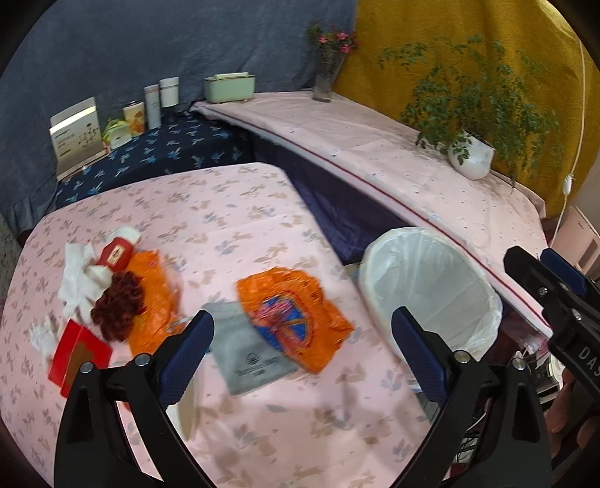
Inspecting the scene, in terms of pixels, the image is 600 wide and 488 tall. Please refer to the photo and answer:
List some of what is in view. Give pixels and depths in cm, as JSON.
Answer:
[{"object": "orange wrapper", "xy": [296, 315], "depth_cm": 24.3}, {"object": "grey pouch", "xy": [250, 356], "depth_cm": 20.5}]

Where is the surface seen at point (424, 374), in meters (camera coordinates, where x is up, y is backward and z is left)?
(-0.051, -0.070, -0.048)

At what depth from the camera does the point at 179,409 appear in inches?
6.26

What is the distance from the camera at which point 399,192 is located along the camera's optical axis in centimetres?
41.0

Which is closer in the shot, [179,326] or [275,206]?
[179,326]

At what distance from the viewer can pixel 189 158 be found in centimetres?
62.7

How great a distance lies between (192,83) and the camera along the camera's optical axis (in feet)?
2.399

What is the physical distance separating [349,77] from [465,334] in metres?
1.207

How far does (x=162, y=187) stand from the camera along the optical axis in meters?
0.392

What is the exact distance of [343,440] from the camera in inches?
6.34

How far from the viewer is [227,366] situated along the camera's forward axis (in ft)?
0.606

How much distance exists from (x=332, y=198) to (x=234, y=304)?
552 millimetres

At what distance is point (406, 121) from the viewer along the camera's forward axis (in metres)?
0.646

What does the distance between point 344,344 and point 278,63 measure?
1.203m

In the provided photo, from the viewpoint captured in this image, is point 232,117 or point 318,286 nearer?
point 318,286

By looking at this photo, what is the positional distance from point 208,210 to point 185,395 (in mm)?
285

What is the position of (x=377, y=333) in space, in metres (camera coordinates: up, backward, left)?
(-0.104, -0.245, -0.090)

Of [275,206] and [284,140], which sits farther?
[284,140]
